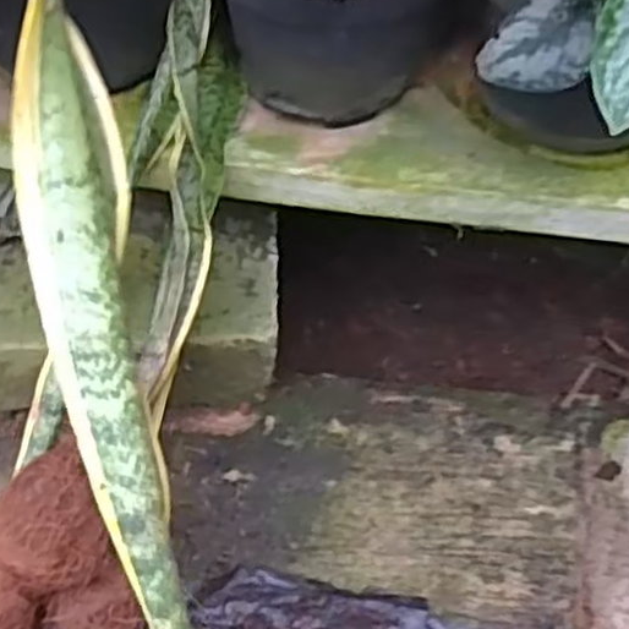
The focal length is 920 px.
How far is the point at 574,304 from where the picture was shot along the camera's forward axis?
94.3 centimetres

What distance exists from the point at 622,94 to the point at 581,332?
538 mm

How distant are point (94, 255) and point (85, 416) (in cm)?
5.9

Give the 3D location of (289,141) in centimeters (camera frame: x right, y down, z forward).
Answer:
(-2.1, -12.5, 68.5)

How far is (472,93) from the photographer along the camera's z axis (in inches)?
28.02

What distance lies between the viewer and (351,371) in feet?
2.98

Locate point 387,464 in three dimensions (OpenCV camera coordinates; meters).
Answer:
(0.051, 0.112, 0.698)

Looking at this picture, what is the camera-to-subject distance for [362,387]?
2.450ft

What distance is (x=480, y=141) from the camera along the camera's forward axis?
683 millimetres

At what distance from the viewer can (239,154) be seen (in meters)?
0.67

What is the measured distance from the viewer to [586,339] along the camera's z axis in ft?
3.06

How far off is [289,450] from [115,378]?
1.275 feet

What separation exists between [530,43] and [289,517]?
1.137 ft

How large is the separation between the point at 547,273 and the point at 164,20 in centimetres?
46.4

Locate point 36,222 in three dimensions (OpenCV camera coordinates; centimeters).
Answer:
(-10.1, -3.4, 32.5)

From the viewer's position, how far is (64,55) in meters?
0.33

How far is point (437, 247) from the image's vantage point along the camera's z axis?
0.97m

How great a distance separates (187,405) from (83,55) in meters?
0.41
